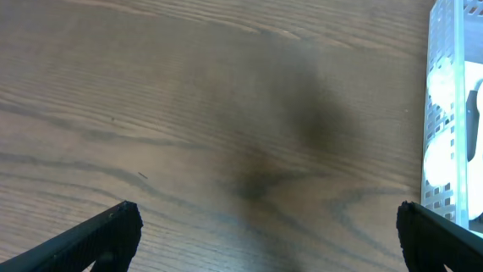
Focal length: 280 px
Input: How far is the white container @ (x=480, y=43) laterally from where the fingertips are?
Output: 296 mm to the right
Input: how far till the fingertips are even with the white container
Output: 312 mm
